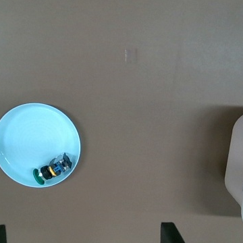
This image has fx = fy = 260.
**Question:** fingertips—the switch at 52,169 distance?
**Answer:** approx. 400 mm

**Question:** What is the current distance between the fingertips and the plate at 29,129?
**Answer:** approx. 434 mm

